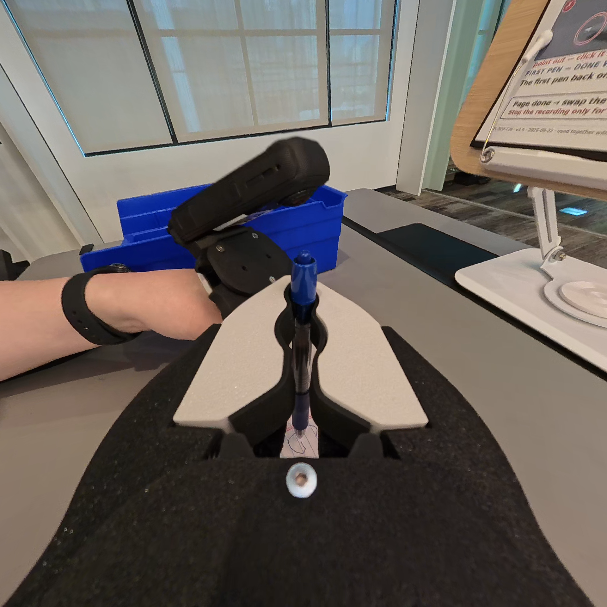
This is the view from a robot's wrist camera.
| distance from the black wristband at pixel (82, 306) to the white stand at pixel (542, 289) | 45 cm. |
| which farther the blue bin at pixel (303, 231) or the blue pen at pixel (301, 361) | The blue bin. |
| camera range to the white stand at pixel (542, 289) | 29 cm. |
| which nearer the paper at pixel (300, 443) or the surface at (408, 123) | The paper at pixel (300, 443). |
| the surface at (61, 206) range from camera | 186 cm. |
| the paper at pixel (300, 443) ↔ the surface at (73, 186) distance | 292 cm. |
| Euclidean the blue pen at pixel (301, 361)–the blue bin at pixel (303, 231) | 21 cm. |
